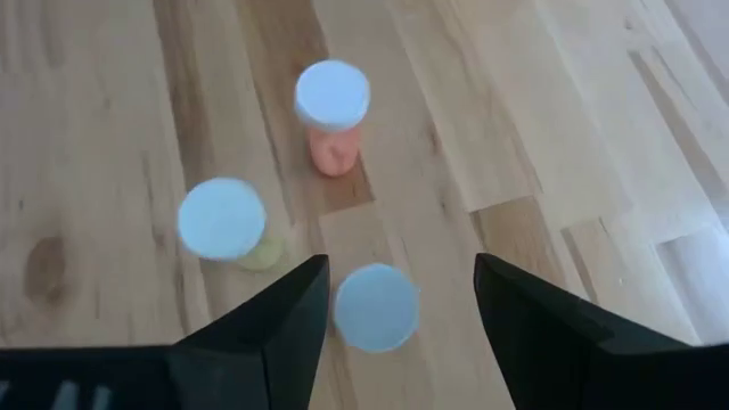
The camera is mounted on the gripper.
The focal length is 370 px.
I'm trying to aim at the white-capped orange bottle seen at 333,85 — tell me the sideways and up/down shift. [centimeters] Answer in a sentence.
Move 2.5 cm to the left and 4.9 cm up to align with the white-capped orange bottle seen at 333,85.
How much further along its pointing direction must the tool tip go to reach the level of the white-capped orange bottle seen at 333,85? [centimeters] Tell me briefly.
The white-capped orange bottle seen at 333,85: 4.1 cm.
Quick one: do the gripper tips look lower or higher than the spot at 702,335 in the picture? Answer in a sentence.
The gripper tips are higher in the picture.
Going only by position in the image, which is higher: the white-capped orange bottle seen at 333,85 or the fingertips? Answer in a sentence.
In the image, the white-capped orange bottle seen at 333,85 appears higher than the fingertips.
